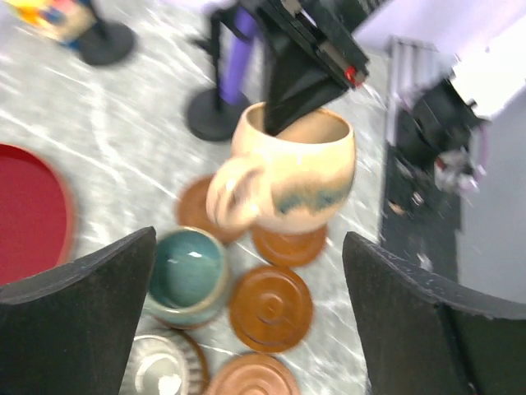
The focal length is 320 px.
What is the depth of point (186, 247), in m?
0.408
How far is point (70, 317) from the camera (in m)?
0.084
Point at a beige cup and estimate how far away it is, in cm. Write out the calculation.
Location: (285, 183)
Edges: (224, 164), (352, 176)
Apparent size = sqrt((352 - 224)^2 + (176 - 164)^2) = 129 px
True size: about 9.5 cm
Depth = focal length * true size / apparent size = 320 * 9.5 / 129 = 23.6 cm
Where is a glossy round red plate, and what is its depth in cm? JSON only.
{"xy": [37, 211], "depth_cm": 44.1}
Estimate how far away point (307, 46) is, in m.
0.212
